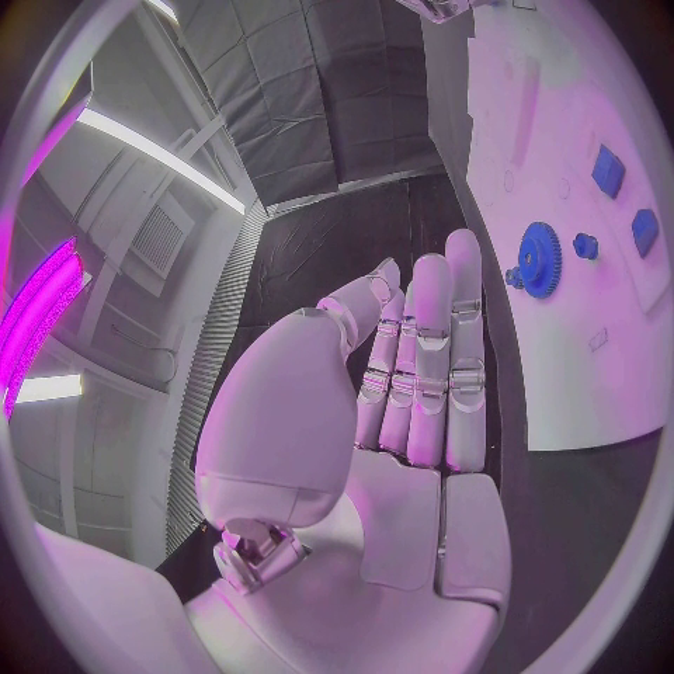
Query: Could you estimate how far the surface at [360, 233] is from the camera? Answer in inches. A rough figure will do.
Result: 37
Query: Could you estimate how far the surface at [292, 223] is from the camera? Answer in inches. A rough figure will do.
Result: 47
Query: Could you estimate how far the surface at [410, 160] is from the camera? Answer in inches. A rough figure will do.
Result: 37
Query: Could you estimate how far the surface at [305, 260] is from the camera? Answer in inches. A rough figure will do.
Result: 39
